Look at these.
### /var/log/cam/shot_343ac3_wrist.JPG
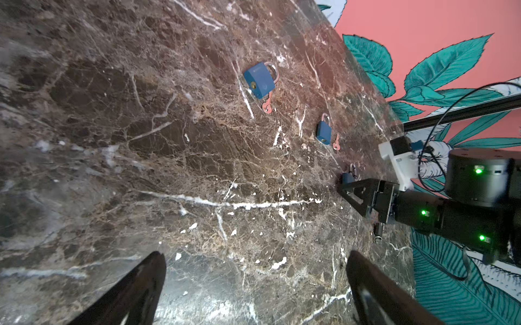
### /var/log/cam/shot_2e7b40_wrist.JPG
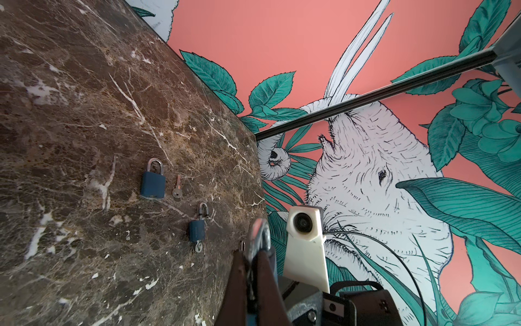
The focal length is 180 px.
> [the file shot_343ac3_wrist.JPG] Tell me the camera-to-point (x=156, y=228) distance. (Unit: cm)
18.6
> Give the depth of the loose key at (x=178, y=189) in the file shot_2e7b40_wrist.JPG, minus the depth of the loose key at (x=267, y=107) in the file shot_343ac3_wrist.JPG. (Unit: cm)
4.6
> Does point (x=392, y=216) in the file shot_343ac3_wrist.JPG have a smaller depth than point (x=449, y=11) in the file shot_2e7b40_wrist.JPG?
Yes
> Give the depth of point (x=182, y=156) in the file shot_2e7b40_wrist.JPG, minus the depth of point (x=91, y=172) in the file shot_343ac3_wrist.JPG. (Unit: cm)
22.9
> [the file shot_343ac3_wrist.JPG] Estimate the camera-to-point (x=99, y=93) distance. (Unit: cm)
17.4
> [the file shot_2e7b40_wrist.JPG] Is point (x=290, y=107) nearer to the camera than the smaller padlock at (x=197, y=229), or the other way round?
smaller padlock at (x=197, y=229)
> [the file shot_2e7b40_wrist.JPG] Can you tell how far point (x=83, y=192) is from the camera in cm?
21.9
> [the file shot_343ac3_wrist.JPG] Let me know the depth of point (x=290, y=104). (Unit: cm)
34.6
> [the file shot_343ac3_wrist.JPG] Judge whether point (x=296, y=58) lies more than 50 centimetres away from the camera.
No
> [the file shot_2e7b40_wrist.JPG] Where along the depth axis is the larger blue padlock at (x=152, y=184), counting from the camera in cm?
29.3
